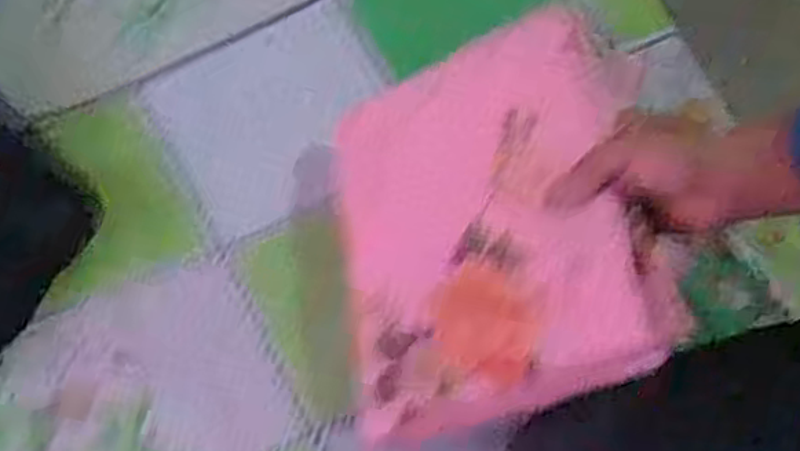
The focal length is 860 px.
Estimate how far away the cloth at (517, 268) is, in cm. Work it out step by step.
Endpoints: (460, 48), (537, 409)
True size ≈ 26.9 cm
Apparent size = √((537 - 460)² + (409 - 48)²) = 369 px
Depth = focal length · true size / apparent size = 860 · 26.9 / 369 = 62.7 cm
